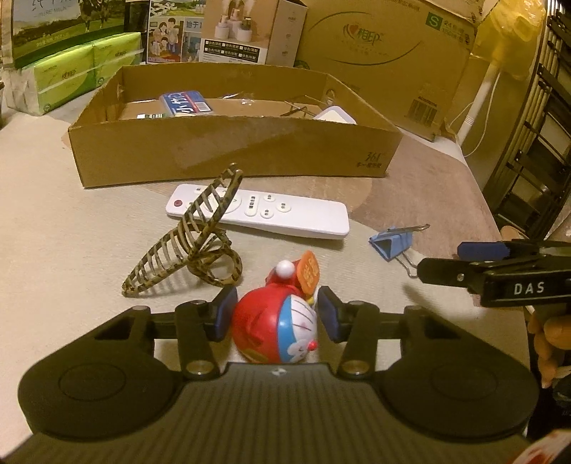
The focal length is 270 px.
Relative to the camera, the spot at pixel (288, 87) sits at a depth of 40 centimetres.
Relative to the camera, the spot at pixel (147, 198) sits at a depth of 21 centimetres.
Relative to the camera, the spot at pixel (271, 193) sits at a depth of 25 centimetres.
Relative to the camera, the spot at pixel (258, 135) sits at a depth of 22 centimetres.
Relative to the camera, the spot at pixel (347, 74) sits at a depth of 44 centimetres.
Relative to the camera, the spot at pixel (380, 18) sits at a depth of 34 centimetres.
